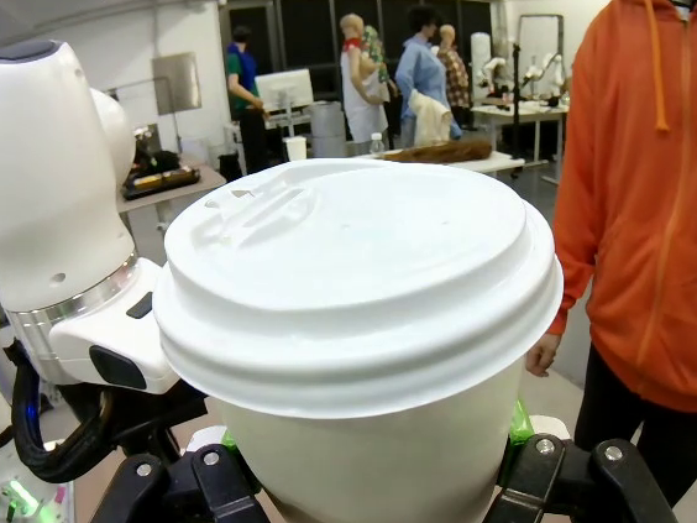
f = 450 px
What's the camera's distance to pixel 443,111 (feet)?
Looks like 8.8 ft.
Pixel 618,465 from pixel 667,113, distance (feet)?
The distance is about 1.6 ft.
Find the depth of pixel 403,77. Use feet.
Looks like 8.9 ft.
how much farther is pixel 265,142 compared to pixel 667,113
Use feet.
Pixel 265,142 is farther by 12.6 ft.
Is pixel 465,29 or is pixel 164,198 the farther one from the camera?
My answer is pixel 465,29.
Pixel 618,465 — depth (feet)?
That's 0.3 ft.
